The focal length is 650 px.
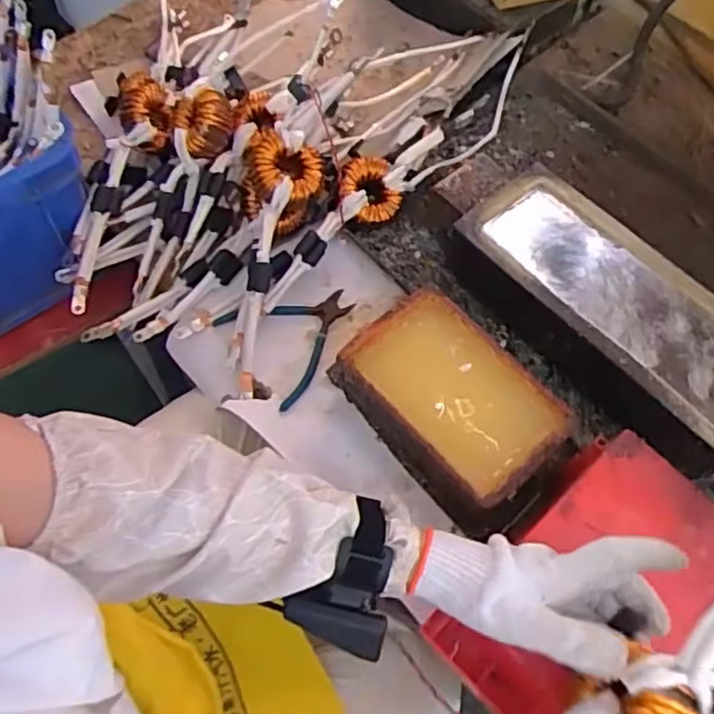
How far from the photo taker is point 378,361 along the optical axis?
0.623 meters

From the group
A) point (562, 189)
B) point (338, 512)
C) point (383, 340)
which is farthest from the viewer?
point (562, 189)

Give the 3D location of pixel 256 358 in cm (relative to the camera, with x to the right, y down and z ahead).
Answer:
(-10.6, 0.1, 69.0)

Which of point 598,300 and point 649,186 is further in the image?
point 649,186

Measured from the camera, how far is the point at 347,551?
0.417 meters

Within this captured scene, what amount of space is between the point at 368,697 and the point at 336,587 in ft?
0.650

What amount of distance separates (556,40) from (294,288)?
598 millimetres

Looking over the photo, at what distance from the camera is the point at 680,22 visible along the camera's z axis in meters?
0.944

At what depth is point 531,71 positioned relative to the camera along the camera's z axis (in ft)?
2.973

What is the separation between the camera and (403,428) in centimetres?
59.6

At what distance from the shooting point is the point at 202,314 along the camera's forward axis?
2.298 feet

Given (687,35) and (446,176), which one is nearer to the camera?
(446,176)

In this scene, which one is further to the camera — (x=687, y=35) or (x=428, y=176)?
(x=687, y=35)

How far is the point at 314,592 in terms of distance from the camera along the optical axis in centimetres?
43.7

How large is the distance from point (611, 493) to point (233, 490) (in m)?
0.302

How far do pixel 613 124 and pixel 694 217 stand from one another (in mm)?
170

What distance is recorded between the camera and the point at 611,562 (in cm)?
42.2

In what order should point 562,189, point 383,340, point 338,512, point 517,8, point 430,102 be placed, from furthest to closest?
point 517,8 → point 430,102 → point 562,189 → point 383,340 → point 338,512

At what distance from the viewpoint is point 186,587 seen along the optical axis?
420 mm

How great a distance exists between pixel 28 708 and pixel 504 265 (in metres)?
0.539

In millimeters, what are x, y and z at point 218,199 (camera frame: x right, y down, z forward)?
(-158, -179, 741)

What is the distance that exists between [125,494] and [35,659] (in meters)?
0.095

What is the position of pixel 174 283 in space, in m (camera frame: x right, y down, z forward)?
(-0.202, -0.082, 0.724)
